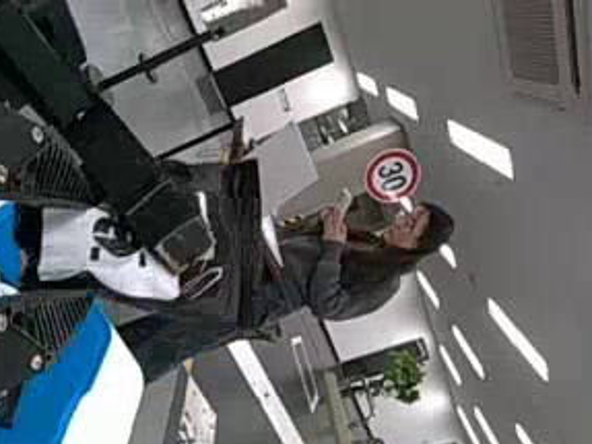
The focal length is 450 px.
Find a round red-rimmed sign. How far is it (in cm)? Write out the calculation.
Location: (392, 176)
Edges: (392, 149), (392, 203)
Span in the image = 203 − 149 = 54 px
Physical span ≈ 46.0 cm
Distance from the camera = focal length × physical span / span in the image = 450 × 46.0 / 54 = 383.3 cm
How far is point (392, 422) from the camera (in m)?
7.588
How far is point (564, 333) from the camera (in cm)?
373.4
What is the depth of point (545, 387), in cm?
442.6
